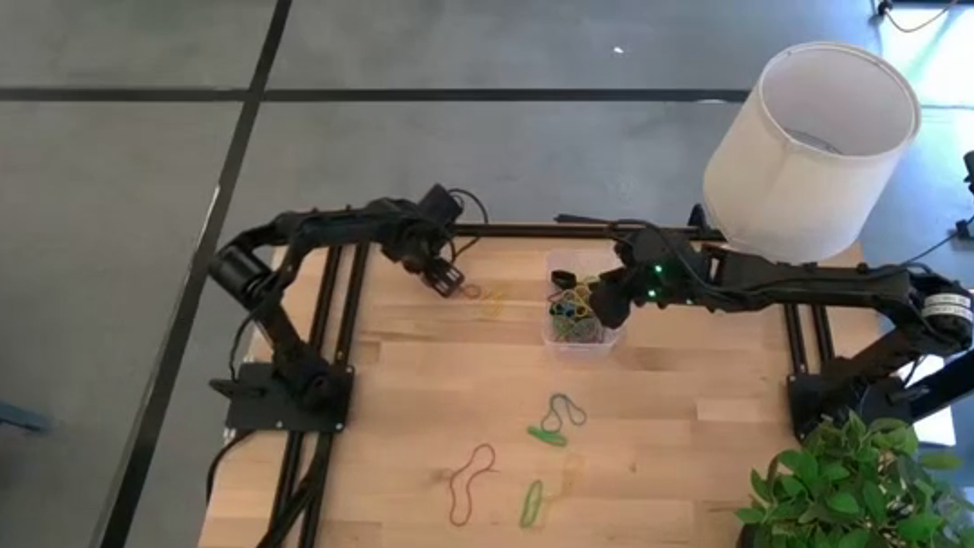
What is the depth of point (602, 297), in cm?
83.2
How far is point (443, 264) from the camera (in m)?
1.072
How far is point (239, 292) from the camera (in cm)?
69.3
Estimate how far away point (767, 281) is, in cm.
74.0
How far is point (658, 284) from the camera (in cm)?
83.5
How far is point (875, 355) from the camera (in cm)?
81.4
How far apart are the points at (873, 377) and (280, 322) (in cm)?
85.7
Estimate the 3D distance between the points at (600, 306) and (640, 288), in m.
0.070
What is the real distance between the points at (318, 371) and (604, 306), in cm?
47.4
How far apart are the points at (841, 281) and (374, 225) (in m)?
0.637
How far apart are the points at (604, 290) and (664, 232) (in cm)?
12.5
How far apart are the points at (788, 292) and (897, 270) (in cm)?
12.2
